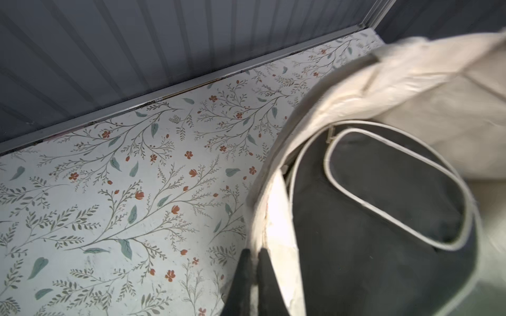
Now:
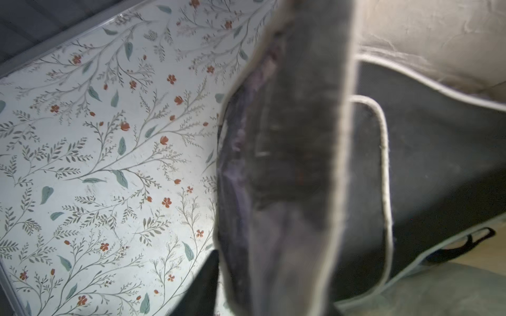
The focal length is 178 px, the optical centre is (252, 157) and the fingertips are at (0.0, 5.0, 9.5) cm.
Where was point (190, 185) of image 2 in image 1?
[196, 256]
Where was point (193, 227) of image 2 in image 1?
[195, 304]
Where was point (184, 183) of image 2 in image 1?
[190, 254]
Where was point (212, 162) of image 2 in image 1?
[220, 232]
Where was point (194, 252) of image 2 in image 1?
out of view
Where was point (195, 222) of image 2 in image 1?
[197, 299]
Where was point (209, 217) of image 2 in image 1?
[213, 292]
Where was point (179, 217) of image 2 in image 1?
[181, 293]
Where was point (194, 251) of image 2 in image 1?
out of view
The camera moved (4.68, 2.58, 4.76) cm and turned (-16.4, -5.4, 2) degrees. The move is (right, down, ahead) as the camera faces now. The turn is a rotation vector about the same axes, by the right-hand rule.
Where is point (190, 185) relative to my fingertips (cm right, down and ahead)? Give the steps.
Match in image 1: (196, 256)
Lens distortion: small
Without the rotation = (196, 256) rotated by (16.4, 5.4, -2) degrees = (221, 197)
Disparity in x = 221 − 190 = 31 px
Pixels from centre = 221 − 252 = -31 px
Depth = (focal length × move right − pixels from centre × move ahead) ÷ disparity = (178 × 4.68 − (-31) × 4.76) ÷ 31 = (833.04 − (-147.56)) ÷ 31 = 980.6 ÷ 31 = 31.6 cm
Right of the camera ≈ -11.1 cm
Down from the camera ≈ 4.7 cm
Offset = (right, down, depth) − fingertips = (-11.1, 4.7, 31.6) − (0.0, 5.0, 9.5) = (-11.1, -0.3, 22.1) cm
Would the fingertips close on that exact spot? no
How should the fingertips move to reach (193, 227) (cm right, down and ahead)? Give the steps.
Match in image 1: (195, 304)
Lens distortion: small
Without the rotation = (195, 304) rotated by (16.4, 5.4, -2) degrees = (224, 232)
Disparity in x = 224 − 193 = 31 px
Pixels from centre = 224 − 252 = -28 px
Depth = (focal length × move right − pixels from centre × move ahead) ÷ disparity = (178 × 4.68 − (-28) × 4.76) ÷ 31 = (833.04 − (-133.28)) ÷ 31 = 966.32 ÷ 31 = 31.2 cm
Right of the camera ≈ -10.4 cm
Down from the camera ≈ 11.5 cm
Offset = (right, down, depth) − fingertips = (-10.4, 11.5, 31.2) − (0.0, 5.0, 9.5) = (-10.4, 6.5, 21.7) cm
Would the fingertips close on that exact spot? no
